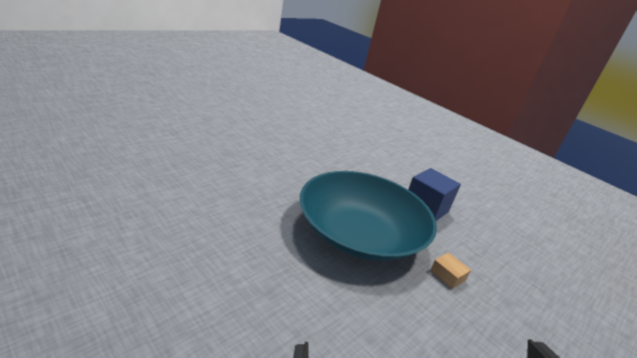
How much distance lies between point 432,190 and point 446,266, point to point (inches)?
3.3 inches
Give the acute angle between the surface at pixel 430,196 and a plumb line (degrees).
0 degrees
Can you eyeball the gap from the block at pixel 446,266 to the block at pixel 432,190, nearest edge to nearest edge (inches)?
2.1 inches
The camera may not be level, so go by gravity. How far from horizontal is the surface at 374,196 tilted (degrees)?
43 degrees
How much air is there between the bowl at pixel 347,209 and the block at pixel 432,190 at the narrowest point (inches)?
0.5 inches
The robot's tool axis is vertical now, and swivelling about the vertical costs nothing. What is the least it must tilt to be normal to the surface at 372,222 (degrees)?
0 degrees
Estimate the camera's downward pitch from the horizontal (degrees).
31 degrees
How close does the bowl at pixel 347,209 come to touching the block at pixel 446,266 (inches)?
0.5 inches
